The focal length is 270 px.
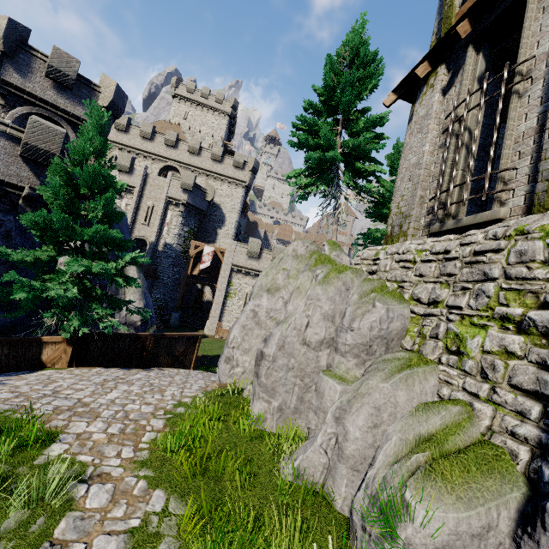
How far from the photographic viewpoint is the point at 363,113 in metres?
14.4

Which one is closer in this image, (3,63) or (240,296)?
(3,63)

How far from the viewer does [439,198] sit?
691 cm

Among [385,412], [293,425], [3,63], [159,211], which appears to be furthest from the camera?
[159,211]

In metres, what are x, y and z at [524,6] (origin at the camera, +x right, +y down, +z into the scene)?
(5.43, -5.82, 5.96)

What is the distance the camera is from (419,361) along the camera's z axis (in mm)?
4906

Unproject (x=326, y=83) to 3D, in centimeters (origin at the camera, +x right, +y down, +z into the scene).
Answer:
(255, -937, 1348)

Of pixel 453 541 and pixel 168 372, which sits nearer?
pixel 453 541

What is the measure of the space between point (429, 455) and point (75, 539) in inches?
163

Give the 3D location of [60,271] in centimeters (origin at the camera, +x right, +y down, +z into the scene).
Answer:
(-819, -11, 1051)

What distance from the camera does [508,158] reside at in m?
5.32

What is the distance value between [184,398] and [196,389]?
1.02 meters

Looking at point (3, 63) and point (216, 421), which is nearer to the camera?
point (216, 421)

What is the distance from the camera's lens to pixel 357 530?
10.9 feet

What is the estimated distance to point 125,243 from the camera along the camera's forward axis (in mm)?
12438

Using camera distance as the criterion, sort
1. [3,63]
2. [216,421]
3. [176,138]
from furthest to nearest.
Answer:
[176,138] > [3,63] > [216,421]

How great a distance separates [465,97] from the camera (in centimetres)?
685

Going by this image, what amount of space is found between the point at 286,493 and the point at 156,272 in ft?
99.7

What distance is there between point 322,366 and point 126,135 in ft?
131

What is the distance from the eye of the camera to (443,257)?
5.67 m

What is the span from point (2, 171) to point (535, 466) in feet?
63.3

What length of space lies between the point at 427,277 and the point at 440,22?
9112 mm

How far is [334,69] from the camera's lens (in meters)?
14.0
